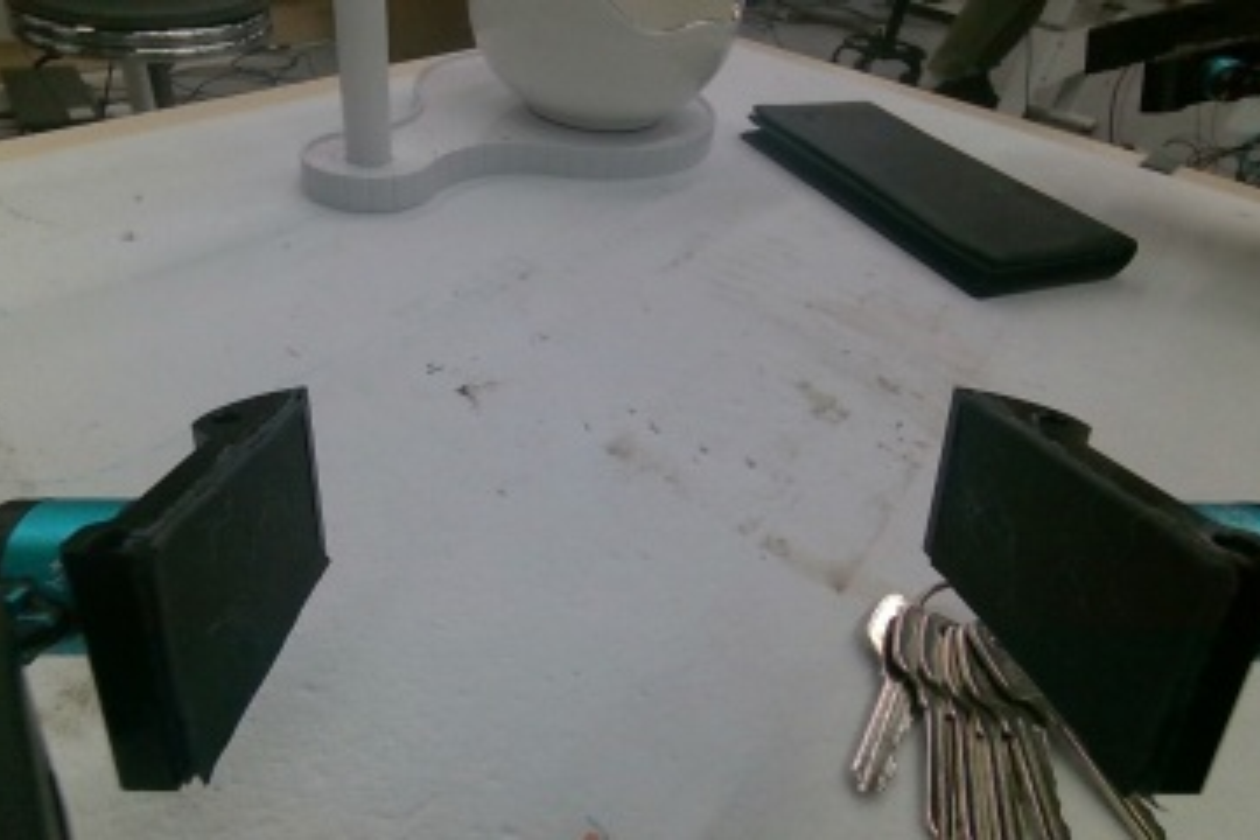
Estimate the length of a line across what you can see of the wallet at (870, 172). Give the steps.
Real size ≈ 19.3 cm
Opposite edges: (753, 112), (1082, 282)
Apparent size = √((1082 - 753)² + (282 - 112)²) = 370 px
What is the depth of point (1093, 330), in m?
0.317
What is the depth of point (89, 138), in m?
0.354
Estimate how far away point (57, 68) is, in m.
1.865
